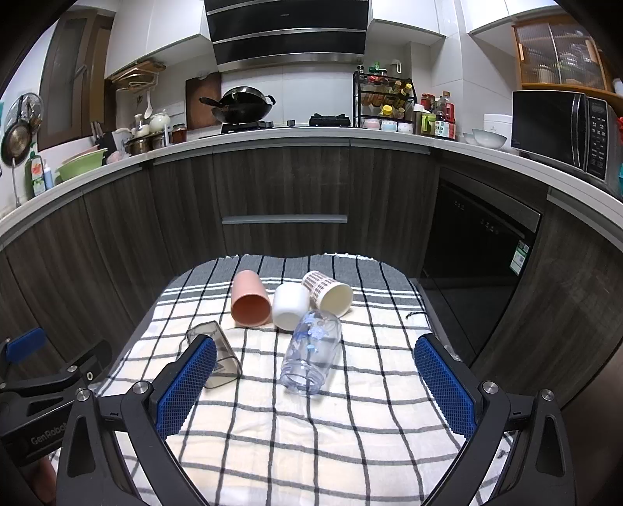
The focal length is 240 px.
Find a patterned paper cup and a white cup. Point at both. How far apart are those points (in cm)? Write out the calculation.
Patterned paper cup: at (331, 296), depth ≈ 42.5 cm
White cup: at (291, 301), depth ≈ 40.3 cm
Difference across the image ≈ 7.1 cm
Depth difference = 42.5 − 40.3 = 2.2 cm
Total distance = √(difference across the image² + depth difference²) = √(7.1² + 2.2²) = 7.4 cm
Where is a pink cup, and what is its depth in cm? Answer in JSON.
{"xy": [254, 310], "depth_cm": 44.1}
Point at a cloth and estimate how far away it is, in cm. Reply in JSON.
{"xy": [373, 440], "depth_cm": 24.5}
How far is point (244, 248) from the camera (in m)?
1.171
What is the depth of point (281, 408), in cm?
29.0
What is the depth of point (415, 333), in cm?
40.7
